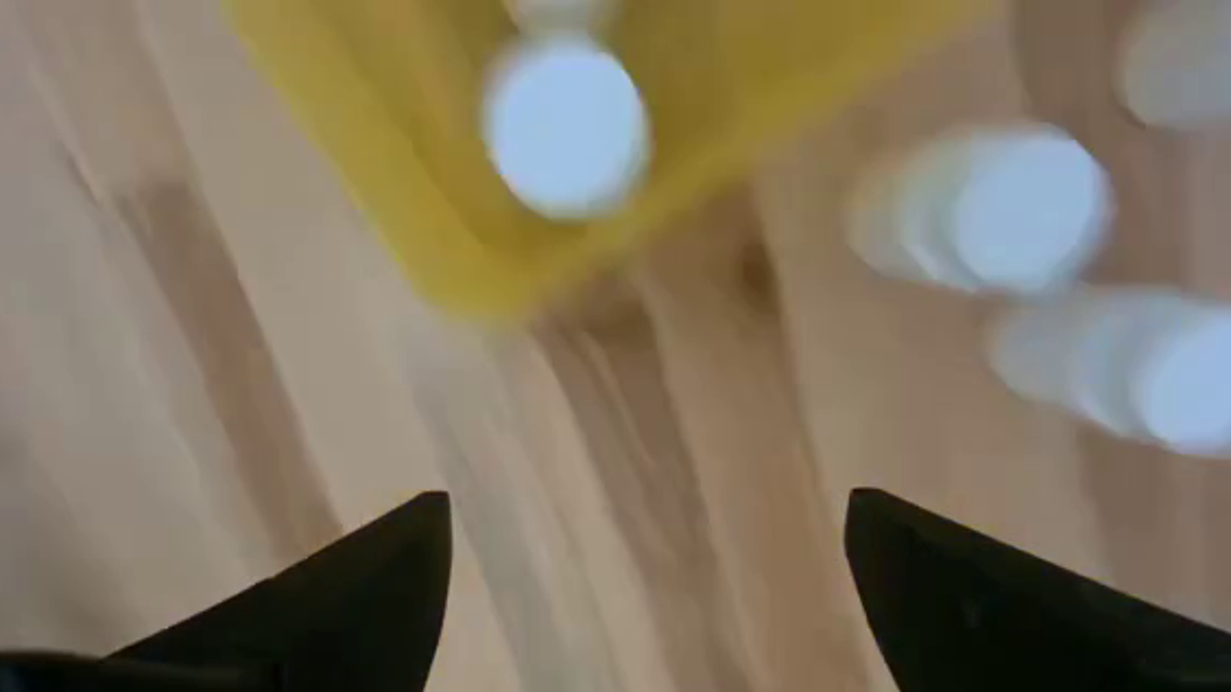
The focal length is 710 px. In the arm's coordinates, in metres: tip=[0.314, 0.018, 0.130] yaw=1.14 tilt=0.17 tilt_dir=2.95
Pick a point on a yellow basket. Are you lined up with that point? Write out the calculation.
Yellow basket: pixel (745, 66)
Going straight down, the gripper lands at: (639, 382)
Error right in the picture ≈ 0.032 m
Error up in the picture ≈ 0.102 m
Picture right, in the arm's axes = (cos(yaw), sin(yaw)) = (cos(1.14), sin(1.14)) = (0.418, 0.909)
Picture up, in the arm's axes = (-sin(yaw), cos(yaw)) = (-0.909, 0.418)
Move = error right × picture right + error up × picture up = 0.032 × (0.418, 0.909) + 0.102 × (-0.909, 0.418) = (-0.079, 0.072) m
Target = tip + move = (0.314, 0.018) + (-0.079, 0.072) = (0.235, 0.090) m
Length of the move = √((-0.079)² + 0.072²) = 0.107 m
Lined up (within 0.02 m)? 0.107 ≥ 0.02, so no
